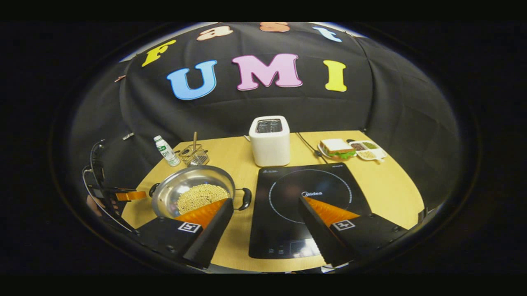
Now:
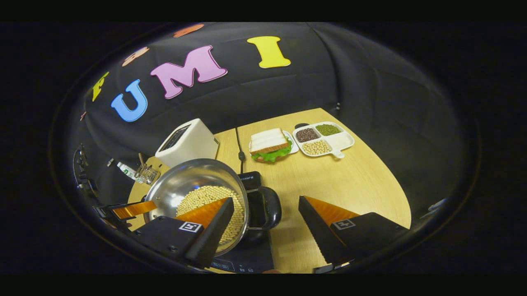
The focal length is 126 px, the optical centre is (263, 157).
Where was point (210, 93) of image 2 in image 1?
[279, 97]
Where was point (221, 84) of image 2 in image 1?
[291, 92]
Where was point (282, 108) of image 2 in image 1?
[328, 125]
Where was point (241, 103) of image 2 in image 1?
[302, 113]
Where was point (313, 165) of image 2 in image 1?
[366, 163]
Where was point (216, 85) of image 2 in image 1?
[287, 92]
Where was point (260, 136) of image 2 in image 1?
[337, 142]
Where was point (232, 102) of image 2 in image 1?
[295, 110]
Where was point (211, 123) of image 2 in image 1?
hidden
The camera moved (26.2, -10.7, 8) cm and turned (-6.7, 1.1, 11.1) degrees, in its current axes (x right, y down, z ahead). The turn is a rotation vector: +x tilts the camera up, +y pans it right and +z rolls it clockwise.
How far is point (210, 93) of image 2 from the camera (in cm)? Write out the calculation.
Match in image 1: (279, 97)
Lens distortion: too large to triangulate
Depth ≈ 48.7 cm
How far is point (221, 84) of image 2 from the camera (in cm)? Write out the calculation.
Match in image 1: (291, 92)
Lens distortion: too large to triangulate
Depth ≈ 46.3 cm
